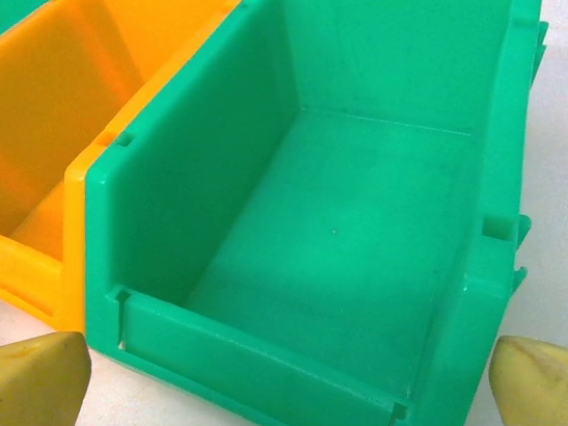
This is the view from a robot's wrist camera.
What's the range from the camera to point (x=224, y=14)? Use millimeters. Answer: Approximately 180 mm.
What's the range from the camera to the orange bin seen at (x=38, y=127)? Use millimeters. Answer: Approximately 225 mm.
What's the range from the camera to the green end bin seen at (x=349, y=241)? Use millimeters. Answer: Approximately 185 mm.
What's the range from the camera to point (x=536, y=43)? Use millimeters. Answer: Approximately 133 mm.
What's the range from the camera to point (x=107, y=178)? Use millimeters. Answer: Approximately 125 mm.
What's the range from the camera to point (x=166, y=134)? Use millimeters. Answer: Approximately 142 mm.
